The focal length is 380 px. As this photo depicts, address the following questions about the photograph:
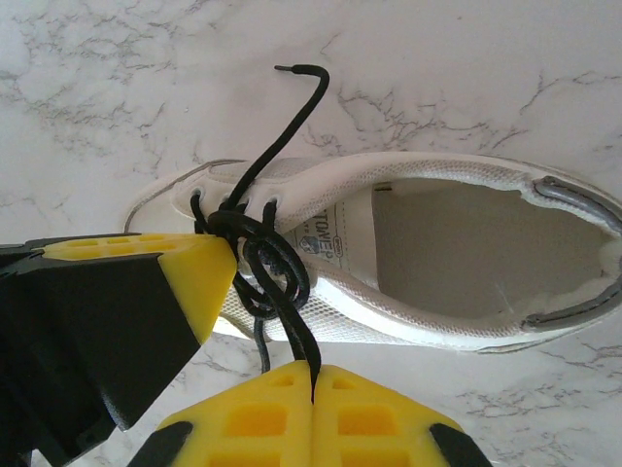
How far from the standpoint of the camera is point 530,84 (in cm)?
16.5

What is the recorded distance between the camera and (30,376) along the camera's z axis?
0.340ft

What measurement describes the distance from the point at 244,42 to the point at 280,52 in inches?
1.07

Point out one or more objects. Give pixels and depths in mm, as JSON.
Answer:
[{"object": "twisted knot", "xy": [258, 243], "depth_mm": 129}]

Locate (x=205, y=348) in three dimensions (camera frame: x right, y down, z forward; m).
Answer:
(-0.066, 0.070, 0.239)

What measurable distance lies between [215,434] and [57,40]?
0.364 metres

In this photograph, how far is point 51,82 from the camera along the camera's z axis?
0.310 m

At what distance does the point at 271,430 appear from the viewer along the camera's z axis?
7.3cm

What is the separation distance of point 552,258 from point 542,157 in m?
0.044

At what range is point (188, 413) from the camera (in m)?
0.068

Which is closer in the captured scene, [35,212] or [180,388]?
[180,388]

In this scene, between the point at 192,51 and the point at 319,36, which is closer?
the point at 319,36

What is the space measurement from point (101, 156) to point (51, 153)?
0.062 m

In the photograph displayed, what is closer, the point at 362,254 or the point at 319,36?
the point at 362,254

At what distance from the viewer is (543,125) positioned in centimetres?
16.3

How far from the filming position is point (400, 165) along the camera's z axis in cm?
12.5

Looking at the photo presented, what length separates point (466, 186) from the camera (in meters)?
0.168

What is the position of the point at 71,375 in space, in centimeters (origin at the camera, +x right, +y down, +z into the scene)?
(-6.9, 4.0, 11.0)
